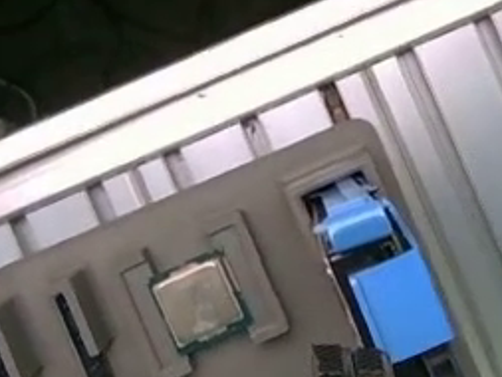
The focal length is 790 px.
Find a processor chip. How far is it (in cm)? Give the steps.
Pixel: (199, 306)
Opposite edges: (164, 318), (236, 287)
Size in pixels = √((236 - 164)² + (318 - 287)²) = 78 px
True size ≈ 3.5 cm
Distance = focal length · true size / size in pixels = 790 · 3.5 / 78 = 35.4 cm
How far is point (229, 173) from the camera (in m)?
0.36
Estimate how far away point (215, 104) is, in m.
0.37
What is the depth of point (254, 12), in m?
1.19
